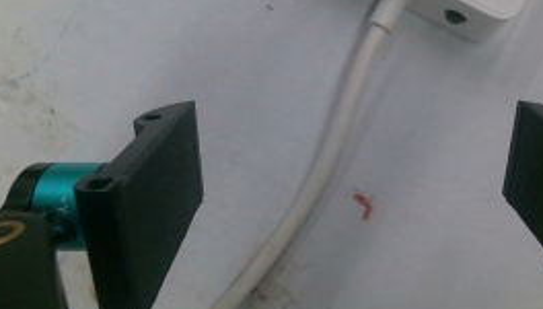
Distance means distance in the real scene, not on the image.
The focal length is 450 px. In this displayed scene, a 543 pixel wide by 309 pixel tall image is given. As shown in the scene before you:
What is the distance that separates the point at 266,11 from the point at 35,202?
0.441 feet

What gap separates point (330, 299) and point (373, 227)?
0.03 meters

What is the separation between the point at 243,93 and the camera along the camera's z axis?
192 millimetres

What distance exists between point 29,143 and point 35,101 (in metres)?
0.02

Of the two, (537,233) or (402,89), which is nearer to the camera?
(537,233)

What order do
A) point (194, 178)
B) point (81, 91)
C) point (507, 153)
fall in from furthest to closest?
1. point (81, 91)
2. point (507, 153)
3. point (194, 178)

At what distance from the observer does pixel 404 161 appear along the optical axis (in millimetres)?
182

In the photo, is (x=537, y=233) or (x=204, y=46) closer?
(x=537, y=233)

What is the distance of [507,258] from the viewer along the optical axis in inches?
6.89

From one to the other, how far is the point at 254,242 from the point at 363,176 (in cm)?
5.3

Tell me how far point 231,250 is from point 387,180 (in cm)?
7.1

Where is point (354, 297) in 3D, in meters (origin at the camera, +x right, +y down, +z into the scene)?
(0.034, 0.058, 0.183)

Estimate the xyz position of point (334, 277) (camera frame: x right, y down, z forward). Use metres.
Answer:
(0.026, 0.050, 0.184)

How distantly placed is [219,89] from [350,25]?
6.3 centimetres

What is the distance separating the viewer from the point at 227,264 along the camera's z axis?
0.19 m

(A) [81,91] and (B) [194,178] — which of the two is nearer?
(B) [194,178]

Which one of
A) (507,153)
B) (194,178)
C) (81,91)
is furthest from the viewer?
(81,91)

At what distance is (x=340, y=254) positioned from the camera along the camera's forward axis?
0.18 meters

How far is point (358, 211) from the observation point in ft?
0.60

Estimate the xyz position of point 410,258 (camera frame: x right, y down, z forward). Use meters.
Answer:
(0.057, 0.042, 0.180)

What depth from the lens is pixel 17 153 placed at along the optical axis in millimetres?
205

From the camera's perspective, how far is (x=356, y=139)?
0.18m

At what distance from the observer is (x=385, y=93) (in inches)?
7.22
